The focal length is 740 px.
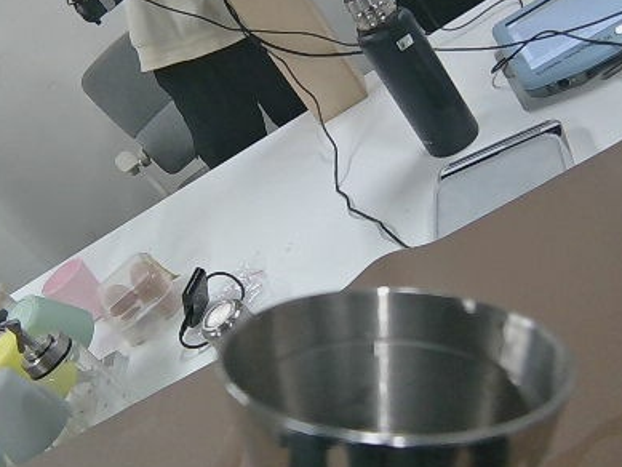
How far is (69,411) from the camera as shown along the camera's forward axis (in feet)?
2.616

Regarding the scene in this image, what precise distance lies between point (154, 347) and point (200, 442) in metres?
0.393

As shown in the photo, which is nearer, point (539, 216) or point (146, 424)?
point (539, 216)

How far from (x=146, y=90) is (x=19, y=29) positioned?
1.685 feet

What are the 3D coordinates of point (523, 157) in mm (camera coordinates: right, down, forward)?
(216, -77, 750)

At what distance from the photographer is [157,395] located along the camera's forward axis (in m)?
0.683

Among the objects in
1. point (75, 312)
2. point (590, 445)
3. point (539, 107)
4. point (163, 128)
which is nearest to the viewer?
point (590, 445)

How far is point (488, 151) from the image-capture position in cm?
82.4

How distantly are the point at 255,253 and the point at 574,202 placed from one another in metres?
0.541

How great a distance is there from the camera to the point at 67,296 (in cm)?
109.7

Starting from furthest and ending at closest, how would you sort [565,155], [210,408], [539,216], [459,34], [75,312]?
[459,34] → [75,312] → [565,155] → [210,408] → [539,216]

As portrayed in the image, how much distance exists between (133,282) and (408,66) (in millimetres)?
470

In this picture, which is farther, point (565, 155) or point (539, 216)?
point (565, 155)

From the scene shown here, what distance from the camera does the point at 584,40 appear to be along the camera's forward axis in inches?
33.24

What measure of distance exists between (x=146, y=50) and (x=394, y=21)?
94.3 cm

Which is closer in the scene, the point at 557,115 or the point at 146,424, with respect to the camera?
the point at 146,424

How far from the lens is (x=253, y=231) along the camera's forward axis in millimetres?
1065

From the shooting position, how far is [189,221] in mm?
1226

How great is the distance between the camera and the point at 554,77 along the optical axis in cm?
84.6

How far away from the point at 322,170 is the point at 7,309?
459 millimetres

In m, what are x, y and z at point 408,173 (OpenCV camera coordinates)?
(0.123, -0.076, 0.933)

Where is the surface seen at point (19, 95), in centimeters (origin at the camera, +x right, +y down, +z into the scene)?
(-97.2, -46.2, 246.5)

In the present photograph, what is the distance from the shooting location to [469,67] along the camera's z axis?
104.4cm
